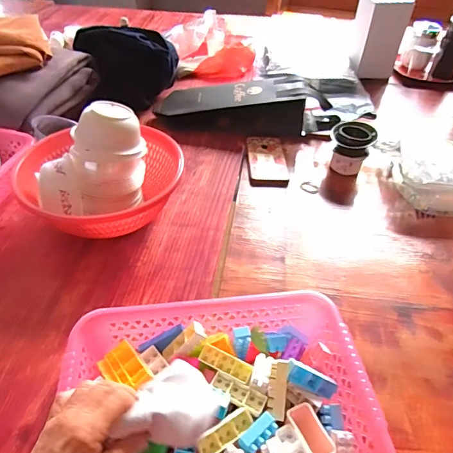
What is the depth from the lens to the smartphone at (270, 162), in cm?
82.6
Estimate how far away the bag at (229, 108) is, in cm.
89.5
